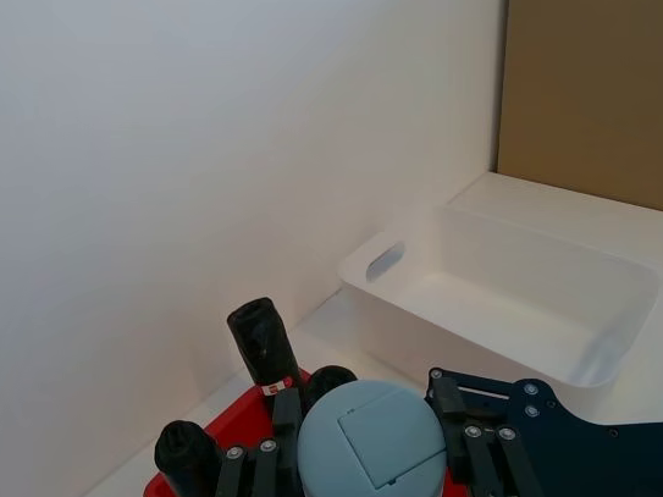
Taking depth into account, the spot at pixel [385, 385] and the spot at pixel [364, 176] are 50.3cm apart.
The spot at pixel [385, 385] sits 17.0cm from the camera.
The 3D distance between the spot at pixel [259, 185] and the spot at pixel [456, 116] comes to 40.4cm.
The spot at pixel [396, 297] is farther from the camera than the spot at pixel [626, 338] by 16.9cm.
